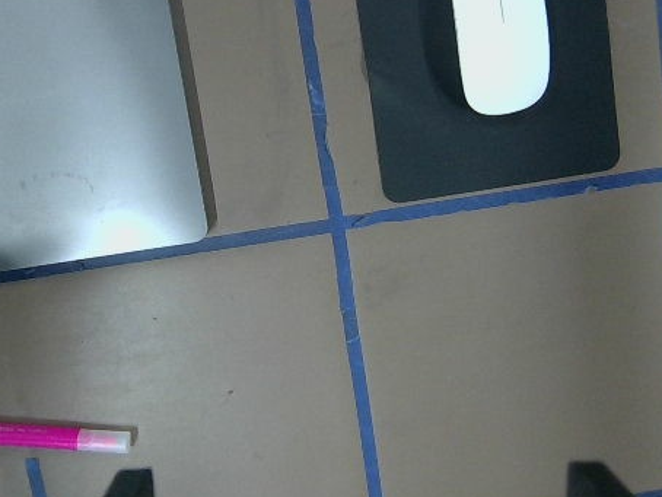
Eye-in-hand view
Question: How far off is pixel column 427, row 133 from whoever took this picture (m)?
Answer: 0.460

Question: What distance is there between pixel column 13, row 12 and pixel column 427, row 133 (m)?
Answer: 0.282

Question: For this image, is the camera closer to pixel column 197, row 459 or not, when compared with pixel column 13, row 12? (yes/no)
Answer: no

